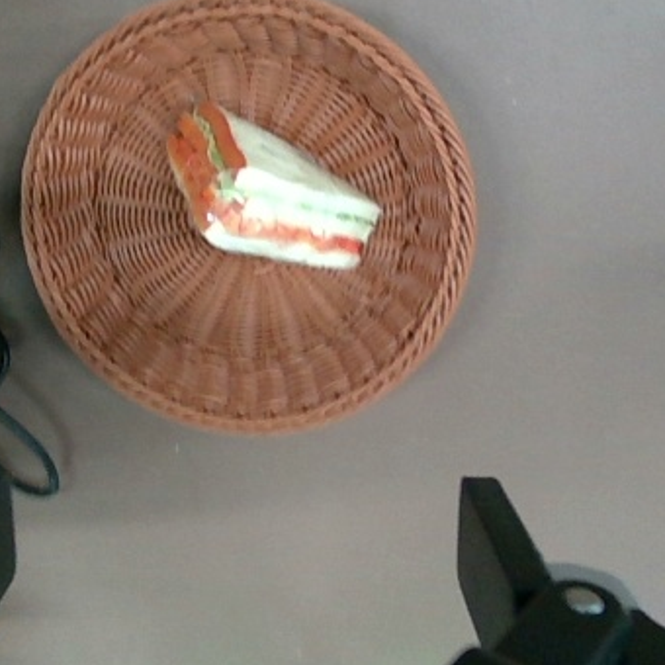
Suppose the sandwich gets the label 'smaller item' and the basket seen at 221,341 gets 'larger item'. Is that labeling mistaken?

No.

To protect a centred gripper from the basket seen at 221,341, on which side should a bumper pad go, right or left?

Left.

If claim one is that the sandwich is narrower than the basket seen at 221,341 and claim two is that the sandwich is wider than the basket seen at 221,341, which is mistaken, claim two or claim one?

Claim two.

